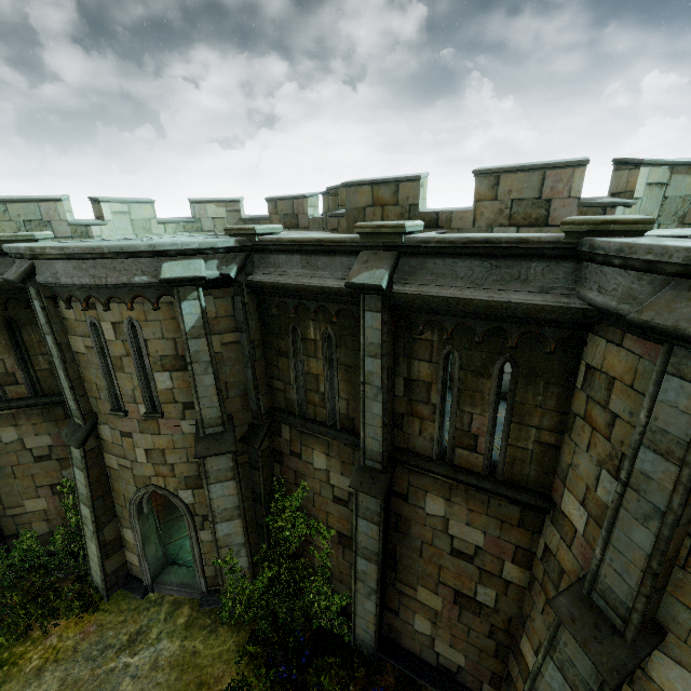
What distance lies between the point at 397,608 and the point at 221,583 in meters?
4.85

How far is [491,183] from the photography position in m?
8.23

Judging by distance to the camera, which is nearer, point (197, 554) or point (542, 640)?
point (542, 640)

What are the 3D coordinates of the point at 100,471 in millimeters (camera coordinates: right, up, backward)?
(-7006, -3604, -9898)

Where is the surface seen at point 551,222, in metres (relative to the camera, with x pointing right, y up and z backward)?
(4.69, 2.79, -7.88)

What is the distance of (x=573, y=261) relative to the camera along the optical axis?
489 centimetres

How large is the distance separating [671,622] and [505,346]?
3897 millimetres

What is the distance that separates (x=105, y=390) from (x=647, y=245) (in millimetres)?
10976

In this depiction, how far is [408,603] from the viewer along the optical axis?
28.0 ft

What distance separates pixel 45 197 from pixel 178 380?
30.1 feet

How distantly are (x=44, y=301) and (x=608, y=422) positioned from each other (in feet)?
37.9

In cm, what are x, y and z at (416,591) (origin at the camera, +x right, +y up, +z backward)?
(170, -591, -831)

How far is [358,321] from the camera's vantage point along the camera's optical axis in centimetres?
712

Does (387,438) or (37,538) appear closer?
(387,438)

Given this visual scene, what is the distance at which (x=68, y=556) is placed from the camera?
11656 mm

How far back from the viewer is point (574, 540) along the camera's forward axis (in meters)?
5.54

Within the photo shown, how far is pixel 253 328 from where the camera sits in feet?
28.1

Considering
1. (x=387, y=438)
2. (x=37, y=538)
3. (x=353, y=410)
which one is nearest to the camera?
(x=387, y=438)

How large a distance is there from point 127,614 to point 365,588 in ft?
24.4

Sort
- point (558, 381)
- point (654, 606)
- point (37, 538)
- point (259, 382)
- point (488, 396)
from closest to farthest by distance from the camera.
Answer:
point (654, 606)
point (558, 381)
point (488, 396)
point (259, 382)
point (37, 538)

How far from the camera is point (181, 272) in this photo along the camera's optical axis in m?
7.23

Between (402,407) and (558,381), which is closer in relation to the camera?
(558,381)

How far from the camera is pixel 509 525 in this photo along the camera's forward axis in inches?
265
